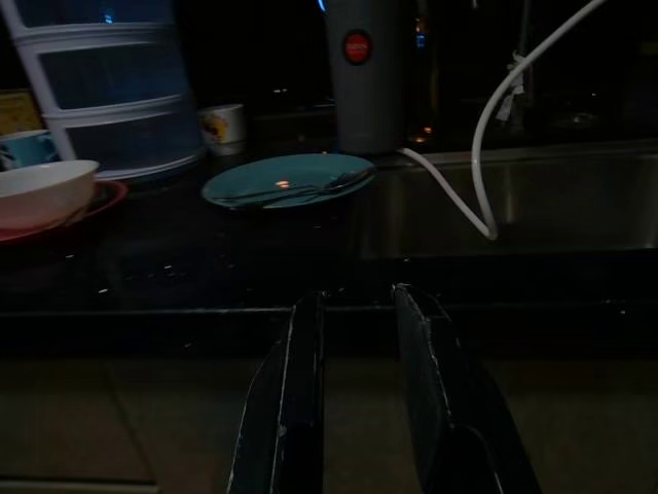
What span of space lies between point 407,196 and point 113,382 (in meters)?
0.500

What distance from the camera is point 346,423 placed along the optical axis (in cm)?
35.0

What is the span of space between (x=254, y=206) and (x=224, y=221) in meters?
0.044

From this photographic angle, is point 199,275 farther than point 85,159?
No

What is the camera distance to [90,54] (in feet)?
2.060

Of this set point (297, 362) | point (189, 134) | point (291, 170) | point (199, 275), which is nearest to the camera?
point (297, 362)

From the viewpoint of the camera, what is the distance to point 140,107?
62.6 cm

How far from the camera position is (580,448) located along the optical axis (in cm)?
33.1

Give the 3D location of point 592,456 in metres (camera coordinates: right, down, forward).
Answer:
(0.213, 0.178, 0.333)

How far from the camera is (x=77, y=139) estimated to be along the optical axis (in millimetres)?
631

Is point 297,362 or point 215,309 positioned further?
point 215,309

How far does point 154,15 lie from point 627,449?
841 mm

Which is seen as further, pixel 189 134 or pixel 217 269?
pixel 189 134

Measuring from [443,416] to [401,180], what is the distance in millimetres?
640

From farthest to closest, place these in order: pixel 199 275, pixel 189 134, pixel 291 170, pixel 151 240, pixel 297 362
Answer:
pixel 189 134 > pixel 291 170 > pixel 151 240 > pixel 199 275 > pixel 297 362

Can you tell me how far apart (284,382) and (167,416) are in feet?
1.181

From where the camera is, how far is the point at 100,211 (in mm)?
487

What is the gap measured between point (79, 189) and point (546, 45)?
0.621m

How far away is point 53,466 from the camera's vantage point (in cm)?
43.1

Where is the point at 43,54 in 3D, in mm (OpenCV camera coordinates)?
(-403, -257, 581)

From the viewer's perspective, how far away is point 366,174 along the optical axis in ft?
1.613

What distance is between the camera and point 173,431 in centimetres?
38.2

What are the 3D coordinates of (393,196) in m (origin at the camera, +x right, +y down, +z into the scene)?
(0.105, -0.069, 0.691)
